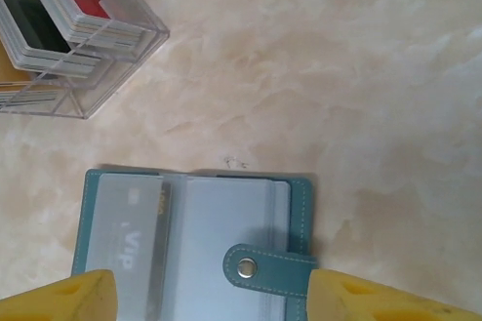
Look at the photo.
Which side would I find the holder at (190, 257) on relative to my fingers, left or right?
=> Left.
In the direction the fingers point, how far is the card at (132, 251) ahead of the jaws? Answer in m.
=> 0.122 meters.
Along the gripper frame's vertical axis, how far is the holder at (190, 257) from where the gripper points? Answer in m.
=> Down 0.086 meters.
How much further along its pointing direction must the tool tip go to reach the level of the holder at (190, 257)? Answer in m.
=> 0.106 meters.
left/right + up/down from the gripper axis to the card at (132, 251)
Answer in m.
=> Left 0.050 meters / down 0.096 meters.
